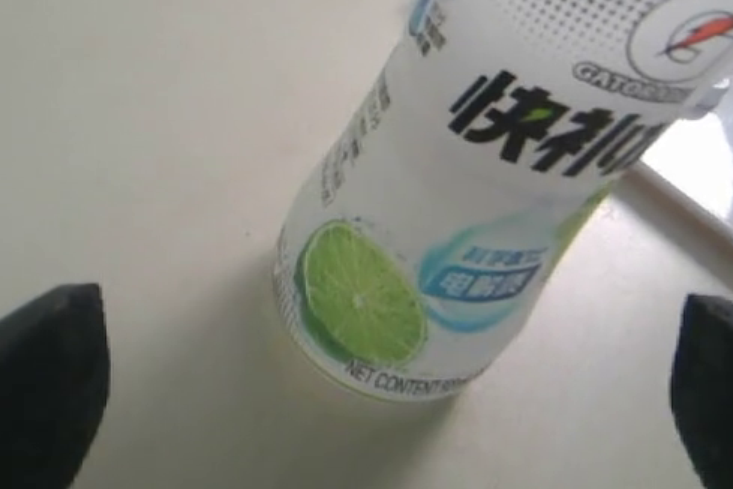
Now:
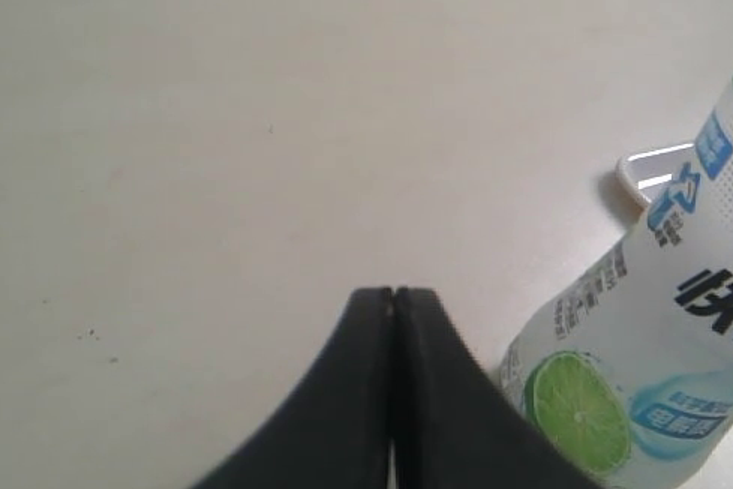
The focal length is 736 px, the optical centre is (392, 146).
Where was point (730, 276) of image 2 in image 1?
[513, 79]
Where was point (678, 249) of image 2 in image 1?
[443, 54]
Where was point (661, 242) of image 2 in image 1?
[424, 49]
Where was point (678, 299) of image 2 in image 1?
[452, 125]
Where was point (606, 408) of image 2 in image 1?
[389, 285]
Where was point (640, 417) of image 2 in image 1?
[432, 287]
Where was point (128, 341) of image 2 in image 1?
out of view
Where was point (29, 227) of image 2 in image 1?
out of view
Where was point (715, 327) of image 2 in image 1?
[504, 155]
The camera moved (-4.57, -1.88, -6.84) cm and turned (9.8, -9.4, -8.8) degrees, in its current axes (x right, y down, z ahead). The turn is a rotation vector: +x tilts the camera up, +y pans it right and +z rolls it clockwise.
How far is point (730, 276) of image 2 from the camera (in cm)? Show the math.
In image 1: (513, 79)
Lens distortion: small
Corrected for the turn = (513, 79) rotated by (-9.8, 9.4, 8.8) degrees = (641, 235)
Disparity in x = 641 - 730 = -89 px
Pixels from centre = 641 - 392 = 249 px
Depth = (focal length * move right - pixels from centre * move ahead) / disparity = (736 * (-4.57) - 249 * (-6.84)) / (-89) = (-3363.52 - (-1703.16)) / (-89) = -1660.36 / (-89) = 18.7 cm
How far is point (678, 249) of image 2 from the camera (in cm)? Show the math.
In image 1: (443, 54)
Lens distortion: small
Corrected for the turn = (443, 54) rotated by (-9.8, 9.4, 8.8) degrees = (570, 198)
Disparity in x = 570 - 678 = -108 px
Pixels from centre = 570 - 392 = 178 px
Depth = (focal length * move right - pixels from centre * move ahead) / disparity = (736 * (-4.57) - 178 * (-6.84)) / (-108) = (-3363.52 - (-1217.52)) / (-108) = -2146 / (-108) = 19.9 cm
